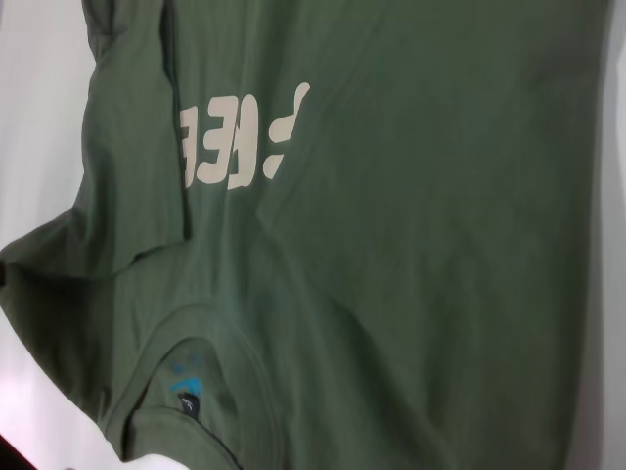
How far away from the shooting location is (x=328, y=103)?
0.937 ft

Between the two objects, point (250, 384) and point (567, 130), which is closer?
point (567, 130)

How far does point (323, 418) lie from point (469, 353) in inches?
3.18

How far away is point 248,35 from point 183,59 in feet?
0.273

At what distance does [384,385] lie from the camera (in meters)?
0.238

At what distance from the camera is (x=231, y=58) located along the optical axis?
36.2 cm

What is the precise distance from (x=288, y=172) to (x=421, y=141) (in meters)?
0.084

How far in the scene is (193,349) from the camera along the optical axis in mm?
350

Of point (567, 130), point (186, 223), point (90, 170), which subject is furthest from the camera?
point (90, 170)

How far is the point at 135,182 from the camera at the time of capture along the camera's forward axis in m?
0.434

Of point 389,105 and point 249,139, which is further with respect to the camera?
point 249,139

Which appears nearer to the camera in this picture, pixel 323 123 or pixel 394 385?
pixel 394 385

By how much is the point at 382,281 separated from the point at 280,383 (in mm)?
79

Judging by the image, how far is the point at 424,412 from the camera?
224 millimetres

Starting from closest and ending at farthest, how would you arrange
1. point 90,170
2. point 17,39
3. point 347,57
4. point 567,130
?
point 567,130
point 347,57
point 90,170
point 17,39

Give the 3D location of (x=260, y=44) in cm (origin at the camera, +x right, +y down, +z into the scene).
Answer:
(-3.3, -10.7, 33.2)

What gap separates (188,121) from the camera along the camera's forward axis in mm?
393

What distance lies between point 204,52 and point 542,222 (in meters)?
0.268

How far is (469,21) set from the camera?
0.747ft

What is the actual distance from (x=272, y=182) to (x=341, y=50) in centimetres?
7.5

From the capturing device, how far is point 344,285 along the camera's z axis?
0.262m

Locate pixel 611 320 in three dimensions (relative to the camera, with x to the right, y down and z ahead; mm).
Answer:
(90, 26, 184)

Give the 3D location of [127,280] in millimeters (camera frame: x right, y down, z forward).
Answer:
(-139, 32, 434)
